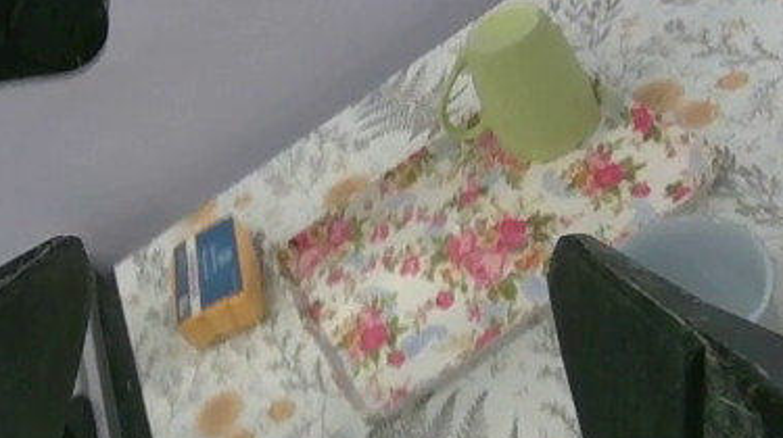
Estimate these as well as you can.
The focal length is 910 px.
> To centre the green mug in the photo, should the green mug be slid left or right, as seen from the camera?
left
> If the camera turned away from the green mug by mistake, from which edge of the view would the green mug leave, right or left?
right
